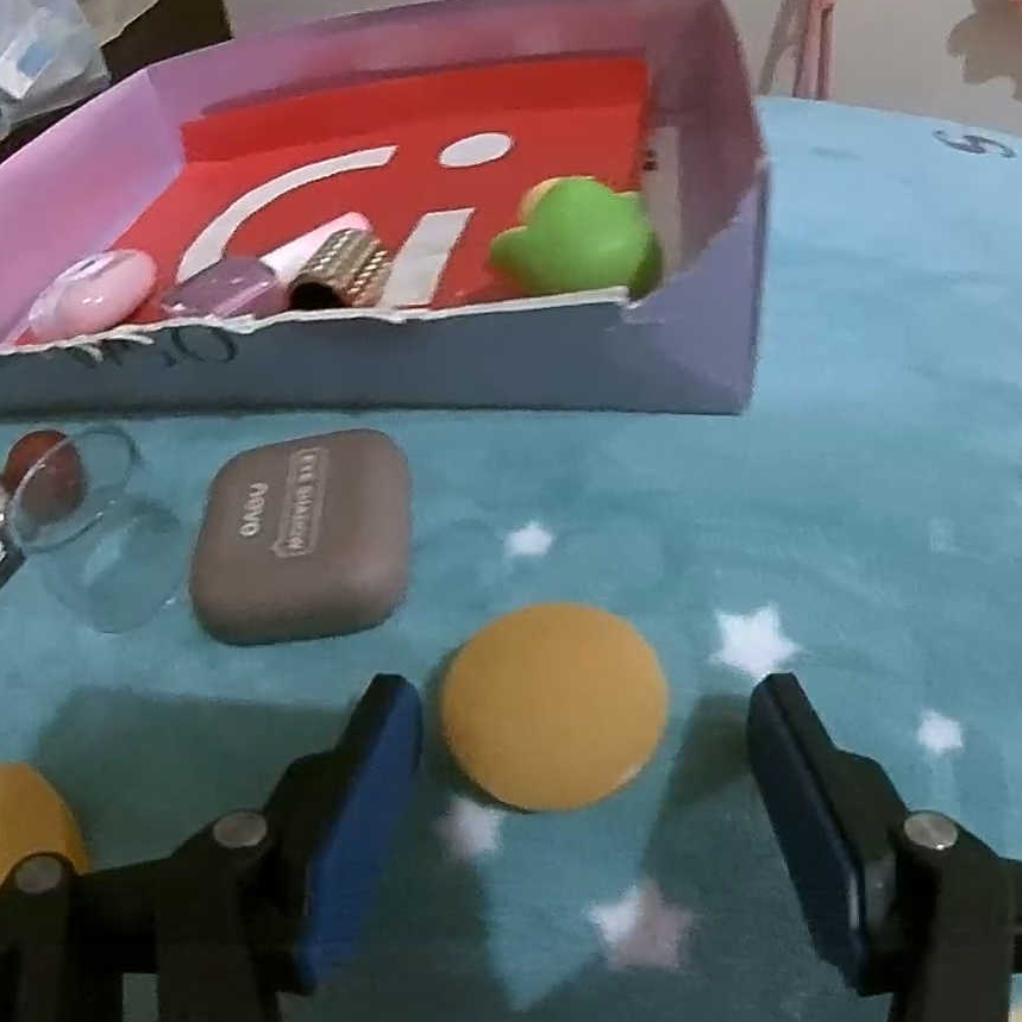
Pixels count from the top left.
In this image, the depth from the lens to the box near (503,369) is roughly one hundred seventy millimetres.
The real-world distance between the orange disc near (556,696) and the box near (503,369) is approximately eighty-three millimetres.
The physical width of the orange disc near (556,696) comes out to thirty-nine millimetres.
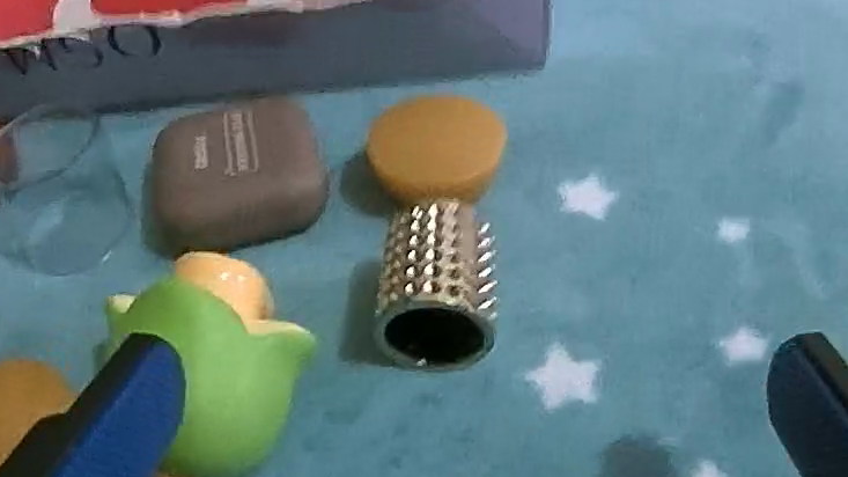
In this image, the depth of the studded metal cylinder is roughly one hundred thirty-nine millimetres.
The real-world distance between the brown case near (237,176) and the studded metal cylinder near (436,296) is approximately seventy millimetres.
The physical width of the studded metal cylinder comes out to twenty-five millimetres.
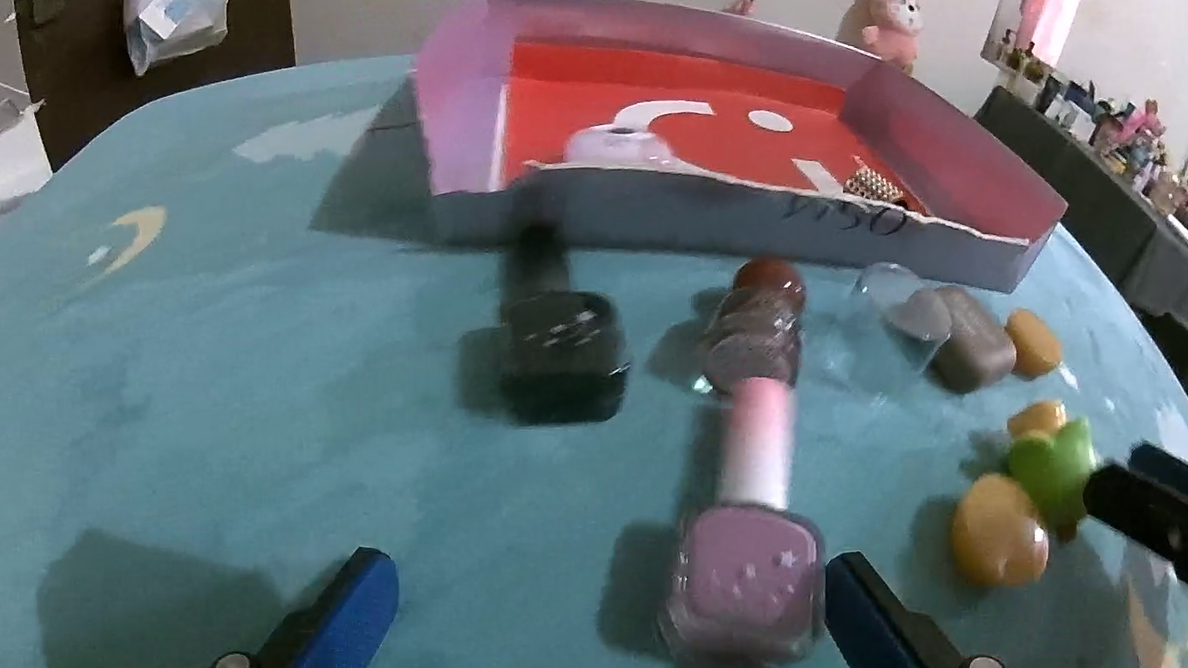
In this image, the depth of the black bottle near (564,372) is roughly one hundred thirty-two millimetres.
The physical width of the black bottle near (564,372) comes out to thirty-two millimetres.
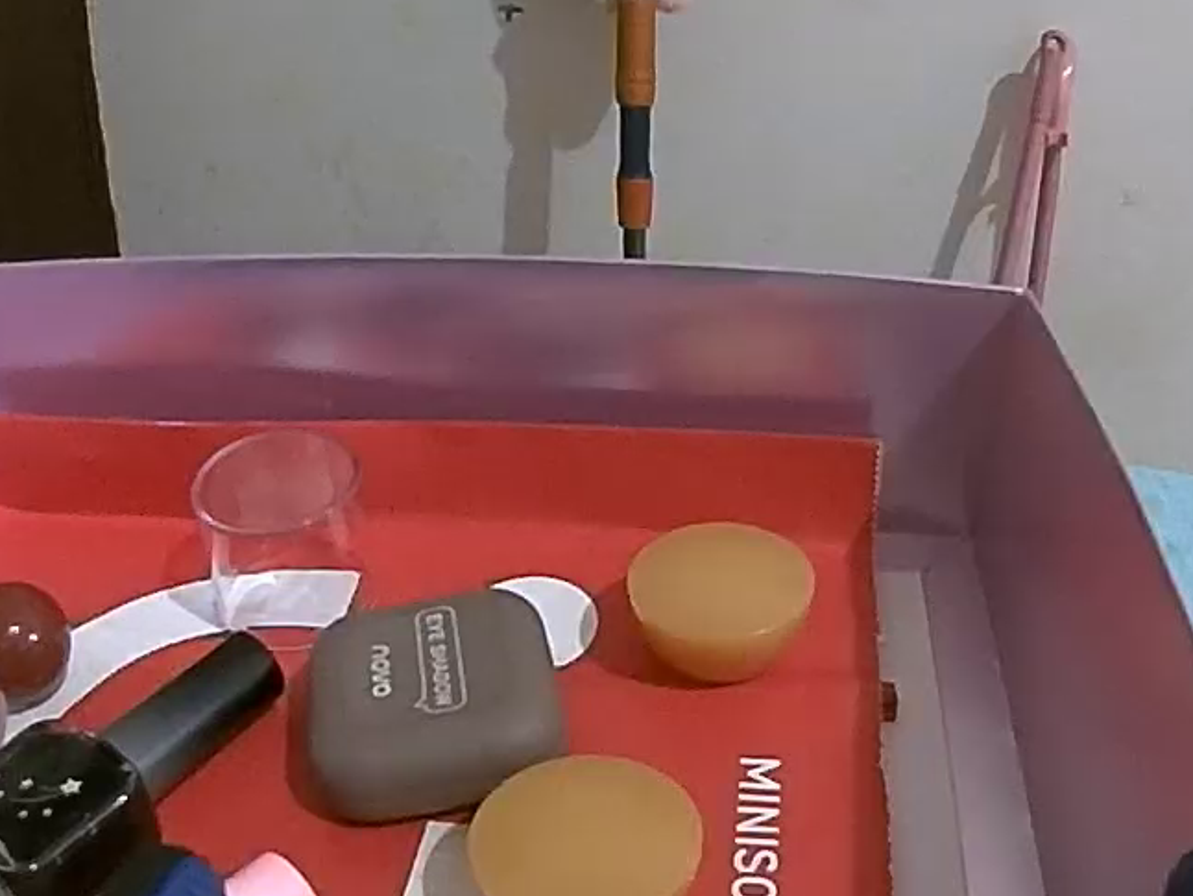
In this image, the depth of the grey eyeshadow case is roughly two hundred two millimetres.
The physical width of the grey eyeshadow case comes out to forty-eight millimetres.
